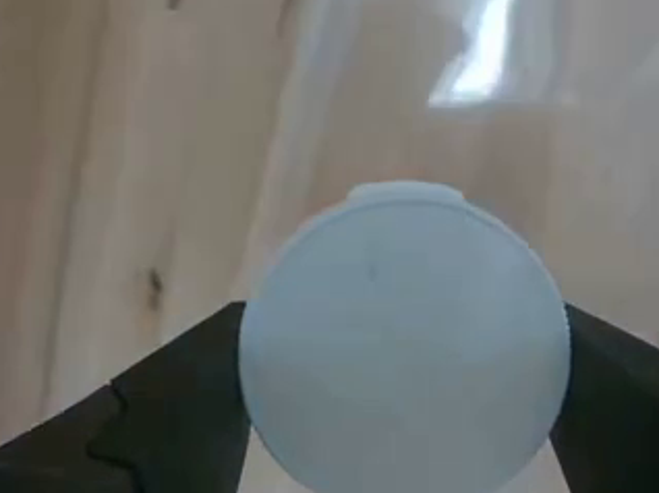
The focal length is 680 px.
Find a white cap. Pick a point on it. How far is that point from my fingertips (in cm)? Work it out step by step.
Where the fingertips would meet: at (397, 325), depth ≈ 10.9 cm
White cap: at (405, 342), depth ≈ 8.7 cm
Forward = object depth − fingertip depth = 8.7 − 10.9 = -2.2 cm
Right of the fingertips ≈ -0.1 cm
Down from the fingertips ≈ -0.1 cm
Distance = √(forward² + right² + down²) = √((-2.2)² + (-0.1)² + (-0.1)²) = 2.2 cm
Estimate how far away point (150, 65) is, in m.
0.163
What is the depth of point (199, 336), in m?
0.090
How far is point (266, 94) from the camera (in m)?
0.165
